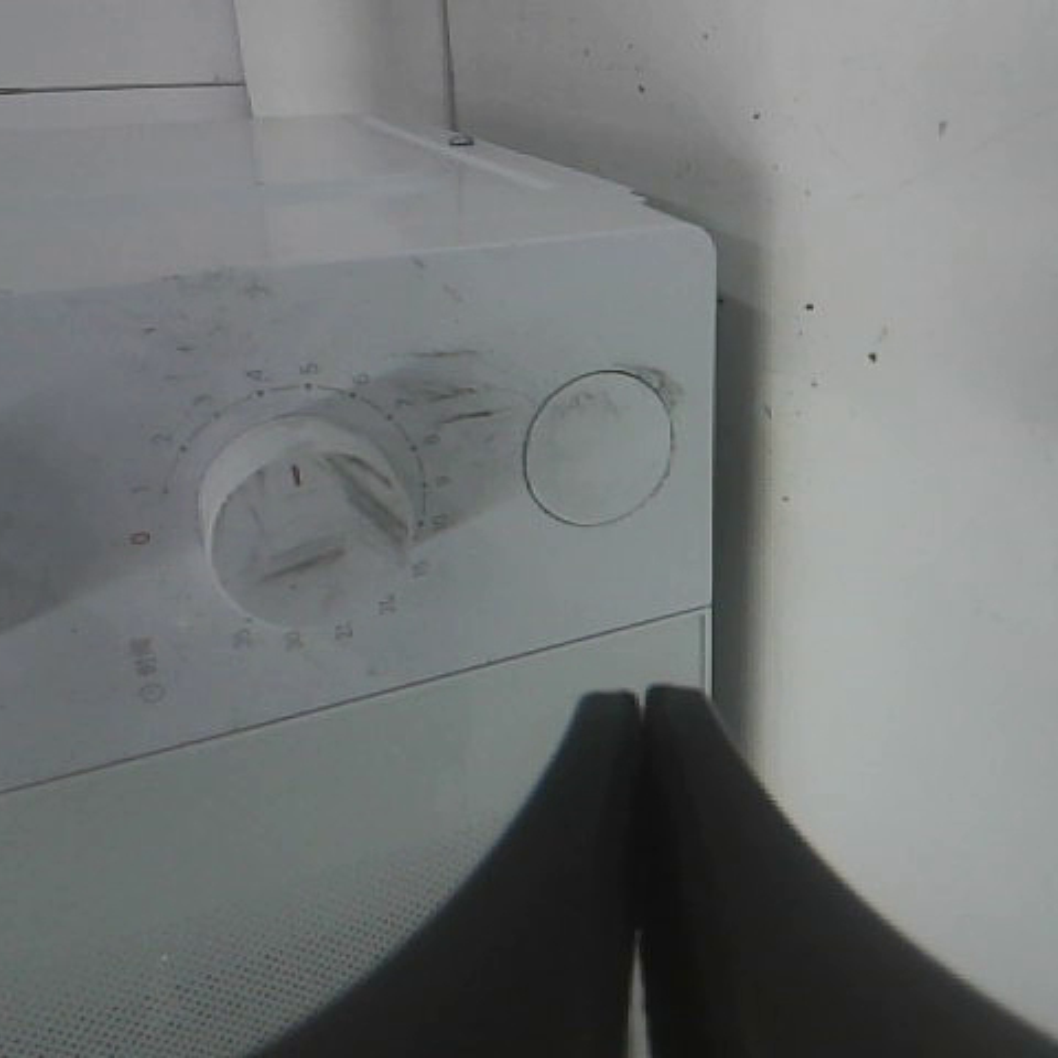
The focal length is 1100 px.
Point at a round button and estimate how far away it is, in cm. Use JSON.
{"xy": [602, 430], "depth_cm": 23.7}
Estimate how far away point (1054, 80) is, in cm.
16.7
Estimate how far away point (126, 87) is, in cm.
87.3
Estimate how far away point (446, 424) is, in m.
0.222
